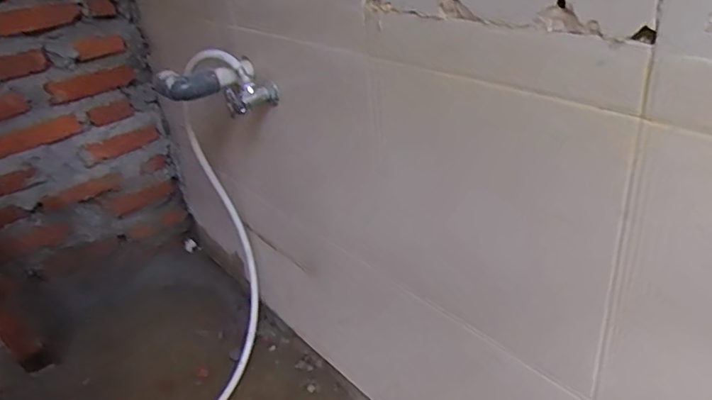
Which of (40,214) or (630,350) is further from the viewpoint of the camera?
(40,214)

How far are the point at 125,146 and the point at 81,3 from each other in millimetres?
331

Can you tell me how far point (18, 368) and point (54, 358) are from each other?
68 mm

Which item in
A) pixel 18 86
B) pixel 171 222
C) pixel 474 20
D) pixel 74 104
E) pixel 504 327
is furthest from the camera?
pixel 171 222

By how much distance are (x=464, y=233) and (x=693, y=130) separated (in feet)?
1.370

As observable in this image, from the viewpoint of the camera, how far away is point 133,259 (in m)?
1.293

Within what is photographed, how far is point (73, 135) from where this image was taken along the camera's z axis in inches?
41.98

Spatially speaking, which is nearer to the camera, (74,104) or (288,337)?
(74,104)

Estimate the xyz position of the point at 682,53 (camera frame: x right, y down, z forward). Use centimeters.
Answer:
(23.1, -10.3, 39.0)

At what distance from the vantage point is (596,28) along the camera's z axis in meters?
0.431

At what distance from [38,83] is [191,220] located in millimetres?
483

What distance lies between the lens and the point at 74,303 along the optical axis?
1284 millimetres

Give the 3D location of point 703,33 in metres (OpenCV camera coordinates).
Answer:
(0.236, -0.113, 0.376)

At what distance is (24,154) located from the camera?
101.4 cm

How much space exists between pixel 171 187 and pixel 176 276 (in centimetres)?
24.1

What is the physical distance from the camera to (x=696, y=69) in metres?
0.388

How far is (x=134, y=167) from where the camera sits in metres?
1.194

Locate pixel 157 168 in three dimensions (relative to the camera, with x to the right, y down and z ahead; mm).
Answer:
(-442, -70, 1228)

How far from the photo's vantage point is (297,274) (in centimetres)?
108.8

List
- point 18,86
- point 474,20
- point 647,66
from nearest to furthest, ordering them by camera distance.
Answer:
point 647,66 → point 474,20 → point 18,86

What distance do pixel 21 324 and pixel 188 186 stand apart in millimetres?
483

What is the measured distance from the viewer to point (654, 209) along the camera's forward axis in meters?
0.453
